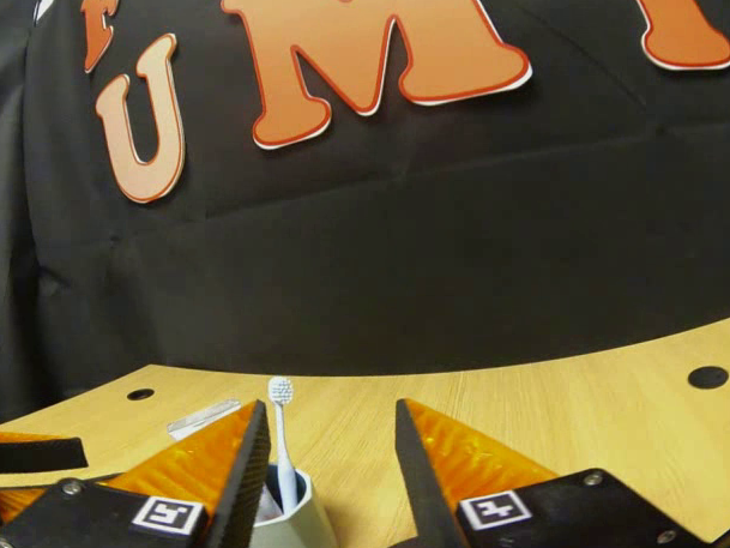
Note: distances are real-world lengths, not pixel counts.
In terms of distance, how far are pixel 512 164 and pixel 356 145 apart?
18.9 cm

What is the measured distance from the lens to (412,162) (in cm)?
42.6

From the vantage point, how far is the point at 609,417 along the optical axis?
29.8 cm

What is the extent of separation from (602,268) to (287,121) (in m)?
0.450

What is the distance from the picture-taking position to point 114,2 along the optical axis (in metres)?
0.489

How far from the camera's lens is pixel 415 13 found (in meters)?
0.345

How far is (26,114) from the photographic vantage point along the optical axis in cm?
59.3

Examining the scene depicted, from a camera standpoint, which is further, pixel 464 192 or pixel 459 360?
pixel 459 360

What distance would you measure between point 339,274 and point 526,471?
43.5 cm

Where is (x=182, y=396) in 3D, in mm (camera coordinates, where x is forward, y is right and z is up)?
(548, -293, -237)

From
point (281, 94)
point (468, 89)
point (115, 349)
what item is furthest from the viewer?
point (115, 349)

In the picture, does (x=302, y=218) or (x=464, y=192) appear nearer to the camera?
(x=464, y=192)

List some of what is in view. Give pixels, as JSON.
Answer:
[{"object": "cup", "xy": [295, 534]}]

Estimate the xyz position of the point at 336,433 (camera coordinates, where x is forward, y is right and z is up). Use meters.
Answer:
(0.408, -0.029, -0.212)

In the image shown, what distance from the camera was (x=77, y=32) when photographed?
0.567 metres

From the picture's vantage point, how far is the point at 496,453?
107mm

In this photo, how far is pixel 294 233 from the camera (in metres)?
0.517

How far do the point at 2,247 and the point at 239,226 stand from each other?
655 millimetres
